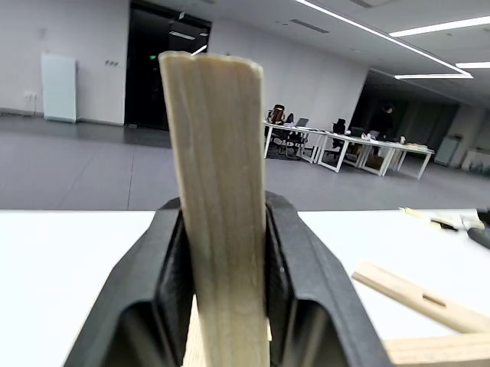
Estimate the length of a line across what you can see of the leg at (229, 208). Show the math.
Physical size ≈ 2.6 cm
Opposite edges: (181, 210), (265, 207)
Size in pixels = √((265 - 181)² + (210 - 207)²) = 84 px
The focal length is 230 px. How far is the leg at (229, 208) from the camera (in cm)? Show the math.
Depth = focal length · physical size / size in pixels = 230 · 2.6 / 84 = 7.1 cm
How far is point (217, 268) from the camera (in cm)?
7.4
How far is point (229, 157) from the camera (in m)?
0.068
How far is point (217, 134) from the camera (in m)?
0.067
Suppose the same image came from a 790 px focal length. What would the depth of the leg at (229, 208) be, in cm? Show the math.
Depth = focal length · physical size / size in pixels = 790 · 2.6 / 84 = 24.5 cm
